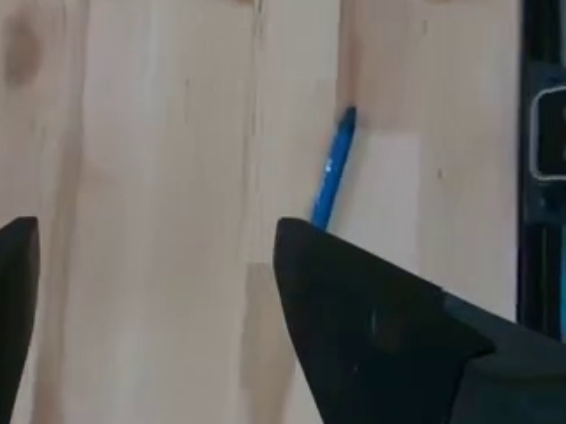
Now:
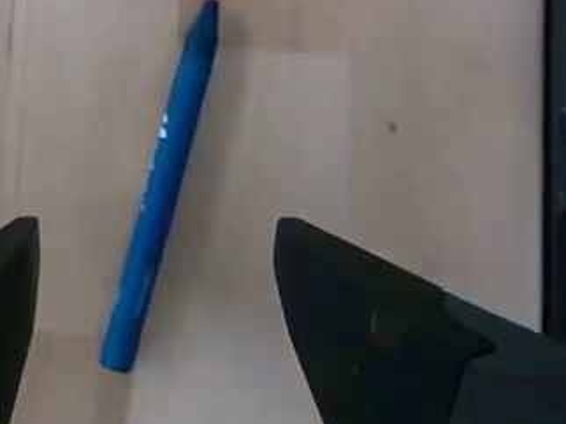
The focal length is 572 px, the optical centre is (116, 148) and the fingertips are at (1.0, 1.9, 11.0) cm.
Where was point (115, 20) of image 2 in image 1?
[304, 113]
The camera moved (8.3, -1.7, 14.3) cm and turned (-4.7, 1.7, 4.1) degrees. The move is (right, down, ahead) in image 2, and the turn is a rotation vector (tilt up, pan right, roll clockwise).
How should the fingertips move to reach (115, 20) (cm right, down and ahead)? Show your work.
Match in image 1: (304, 113)
Lens distortion: small
With the camera's turn undone = (304, 113) rotated by (4.7, -1.7, -4.1) degrees = (282, 53)
Parallax in x = 282 - 115 = 167 px
Pixels from centre = 282 - 116 = 166 px
Depth = (focal length * move right - pixels from centre * move ahead) / parallax = (572 * 8.3 - 166 * 14.3) / 167 = (4747.6 - 2373.8) / 167 = 2373.8 / 167 = 14.2 cm
Right of the camera = (x - centre x) * depth / focal length = (115 - 116) * 14.2 / 572 = 0.0 cm
Down from the camera = (y - centre y) * depth / focal length = (20 - 148) * 14.2 / 572 = -3.2 cm
From the fingertips = (right, down, depth) - fingertips = (0.0, -3.2, 14.2) - (1.0, 1.9, 11.0) = (-1.0, -5.1, 3.2) cm
Between the fingers? no
